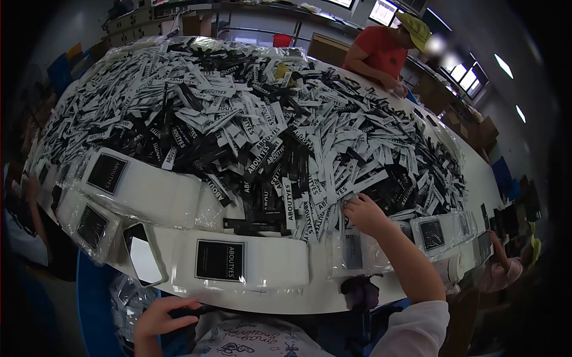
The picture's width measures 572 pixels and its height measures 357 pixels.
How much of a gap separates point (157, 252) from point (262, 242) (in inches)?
10.00

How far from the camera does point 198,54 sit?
585mm

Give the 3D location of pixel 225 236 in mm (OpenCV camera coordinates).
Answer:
(-121, 123, 354)

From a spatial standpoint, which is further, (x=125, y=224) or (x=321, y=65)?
(x=321, y=65)

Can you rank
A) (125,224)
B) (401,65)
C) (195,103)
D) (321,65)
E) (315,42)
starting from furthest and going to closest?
(315,42) > (401,65) > (321,65) > (195,103) > (125,224)

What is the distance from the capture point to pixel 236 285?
0.316 meters

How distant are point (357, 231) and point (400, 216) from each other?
0.133 meters

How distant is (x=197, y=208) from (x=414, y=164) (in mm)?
627

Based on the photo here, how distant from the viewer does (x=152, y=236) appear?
340 mm

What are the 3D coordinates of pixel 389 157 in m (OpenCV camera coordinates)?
(0.304, -0.057, 0.459)

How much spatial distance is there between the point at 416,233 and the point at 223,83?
72.1 cm

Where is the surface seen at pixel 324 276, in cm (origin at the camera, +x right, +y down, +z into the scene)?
(10.0, 23.7, 38.5)

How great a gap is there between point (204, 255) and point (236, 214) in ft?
0.401

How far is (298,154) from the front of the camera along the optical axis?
0.463 metres

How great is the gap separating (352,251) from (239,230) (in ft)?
0.893

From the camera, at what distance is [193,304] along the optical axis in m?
0.243

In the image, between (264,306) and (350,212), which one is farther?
(350,212)

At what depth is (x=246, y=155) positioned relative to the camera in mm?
413

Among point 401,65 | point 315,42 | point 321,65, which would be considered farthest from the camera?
point 315,42

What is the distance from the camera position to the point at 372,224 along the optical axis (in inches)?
13.36

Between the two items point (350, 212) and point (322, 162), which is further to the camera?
point (322, 162)

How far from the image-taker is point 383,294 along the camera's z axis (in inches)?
19.30

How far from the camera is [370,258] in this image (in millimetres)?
359
